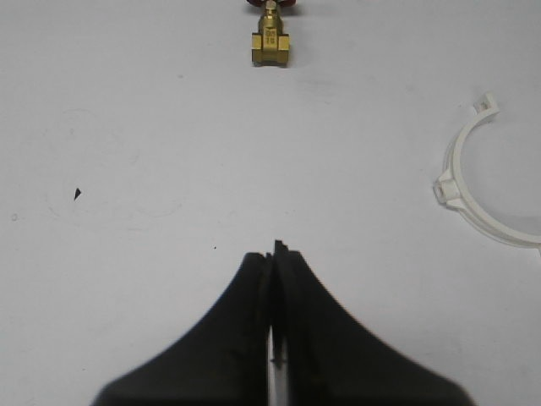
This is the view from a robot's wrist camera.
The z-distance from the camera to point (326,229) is 343 millimetres.
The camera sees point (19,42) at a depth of 400 millimetres.
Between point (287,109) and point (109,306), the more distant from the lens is point (287,109).
